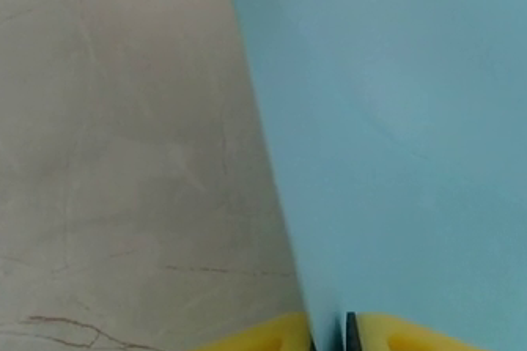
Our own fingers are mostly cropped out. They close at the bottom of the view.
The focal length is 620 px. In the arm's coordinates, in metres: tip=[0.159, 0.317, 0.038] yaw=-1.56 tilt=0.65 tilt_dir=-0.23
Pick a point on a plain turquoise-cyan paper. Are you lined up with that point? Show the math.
Plain turquoise-cyan paper: at (431, 16)
Going straight down, the gripper lands at: (337, 345)
Offset right in the image ≈ 0.027 m
Offset up in the image ≈ 0.062 m
Image right, in the arm's axes = (cos(yaw), sin(yaw)) = (cos(-1.56), sin(-1.56)) = (0.011, -1.000)
Image up, in the arm's axes = (-sin(yaw), cos(yaw)) = (1.000, 0.011)
Move = offset right × image right + offset up × image up = 0.027 × (0.011, -1.000) + 0.062 × (1.000, 0.011) = (0.062, -0.026) m
Target = tip + move = (0.159, 0.317) + (0.062, -0.026) = (0.221, 0.291) m
Length of the move = √(0.062² + (-0.026)²) = 0.067 m
Lined up (within 0.02 m)? 0.067 ≥ 0.02, so no
